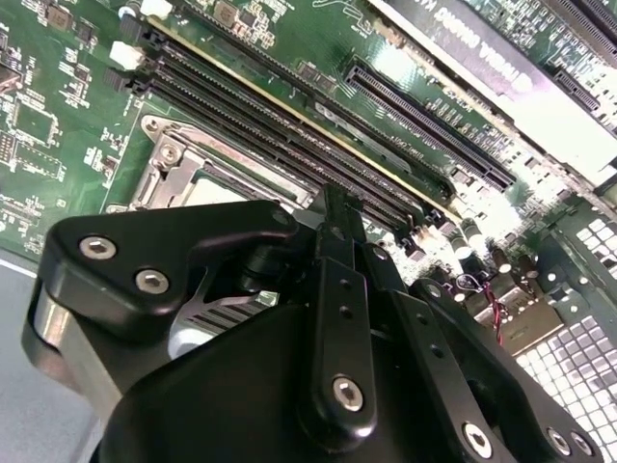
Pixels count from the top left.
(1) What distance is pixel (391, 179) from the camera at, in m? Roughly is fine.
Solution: 0.17
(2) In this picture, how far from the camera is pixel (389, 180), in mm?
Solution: 174
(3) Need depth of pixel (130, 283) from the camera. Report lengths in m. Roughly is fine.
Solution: 0.07
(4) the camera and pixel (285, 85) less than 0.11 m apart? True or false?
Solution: false
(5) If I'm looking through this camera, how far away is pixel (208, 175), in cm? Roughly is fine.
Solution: 18
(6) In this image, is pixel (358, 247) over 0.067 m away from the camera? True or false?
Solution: true
